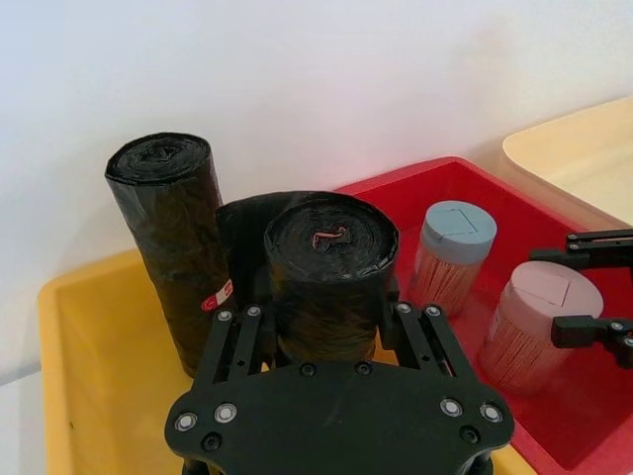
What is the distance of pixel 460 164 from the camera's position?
38.7 cm

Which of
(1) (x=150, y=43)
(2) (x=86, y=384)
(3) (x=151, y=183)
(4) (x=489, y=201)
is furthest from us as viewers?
(4) (x=489, y=201)

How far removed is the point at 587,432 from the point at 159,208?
28.9 cm

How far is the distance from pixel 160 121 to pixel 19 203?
97 millimetres

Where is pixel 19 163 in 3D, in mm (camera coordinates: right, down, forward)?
(-168, -43, 218)

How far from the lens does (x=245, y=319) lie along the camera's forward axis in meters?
0.151

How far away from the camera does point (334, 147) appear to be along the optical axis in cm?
32.5

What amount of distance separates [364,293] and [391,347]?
0.087 feet

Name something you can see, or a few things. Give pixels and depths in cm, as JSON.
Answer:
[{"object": "red-and-white label", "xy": [213, 298], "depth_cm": 21.8}, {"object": "garbage bag", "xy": [330, 257], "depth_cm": 14.5}]

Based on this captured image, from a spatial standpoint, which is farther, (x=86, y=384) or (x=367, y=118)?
(x=367, y=118)

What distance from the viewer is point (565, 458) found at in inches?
9.20

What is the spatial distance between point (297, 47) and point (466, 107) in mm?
200

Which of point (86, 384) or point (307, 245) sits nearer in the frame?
point (307, 245)

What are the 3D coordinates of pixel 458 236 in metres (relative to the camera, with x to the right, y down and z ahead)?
(0.101, -0.002, 0.276)

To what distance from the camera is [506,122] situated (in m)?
0.424

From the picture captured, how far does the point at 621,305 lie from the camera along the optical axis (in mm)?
285

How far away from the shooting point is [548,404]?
10.29 inches

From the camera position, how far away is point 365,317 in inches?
5.88
